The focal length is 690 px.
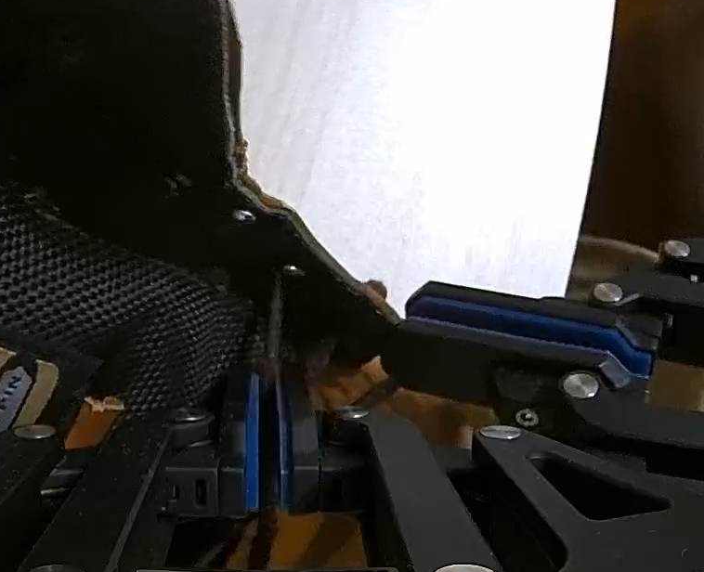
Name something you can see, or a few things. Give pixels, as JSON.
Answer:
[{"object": "thin dark lace", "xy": [276, 316]}, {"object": "brown boot", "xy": [35, 65]}]

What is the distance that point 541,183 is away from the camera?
0.29m

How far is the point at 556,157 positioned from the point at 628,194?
825mm

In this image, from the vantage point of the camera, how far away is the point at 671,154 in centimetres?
106.0

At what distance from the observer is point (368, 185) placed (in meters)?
0.27

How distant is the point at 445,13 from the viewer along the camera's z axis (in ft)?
0.93

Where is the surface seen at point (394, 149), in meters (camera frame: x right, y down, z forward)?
(0.017, -0.054, 0.275)

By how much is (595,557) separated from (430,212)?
0.725ft

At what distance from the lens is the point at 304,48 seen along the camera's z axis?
0.886ft

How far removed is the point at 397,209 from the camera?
0.27 meters

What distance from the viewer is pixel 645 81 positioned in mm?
1060

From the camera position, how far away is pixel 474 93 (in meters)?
0.28

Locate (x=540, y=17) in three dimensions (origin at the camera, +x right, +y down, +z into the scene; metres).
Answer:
(0.089, -0.120, 0.292)
